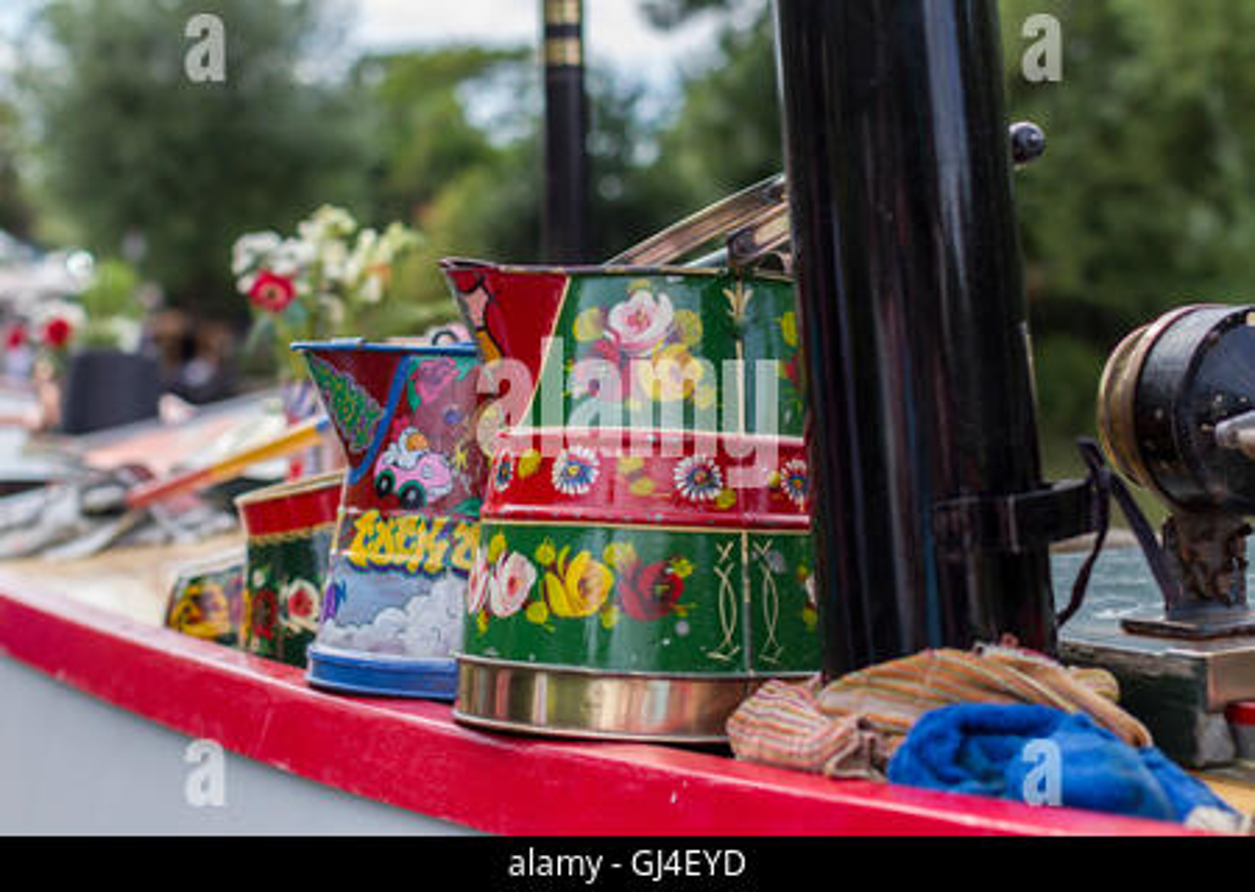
Which of the blue cloth located at (1044, 762) and the canal ware jug located at (397, 514) is at the greater distance from the camera? canal ware jug
depth from camera for the painted watering can located at (640, 494)
Use feet. No need to be exact. Leave out the unit. 5
What's the 3D distance the painted watering can located at (640, 494) to the canal ware jug located at (397, 514)? Use feet. No need to be exact. Leave out the unit. 1
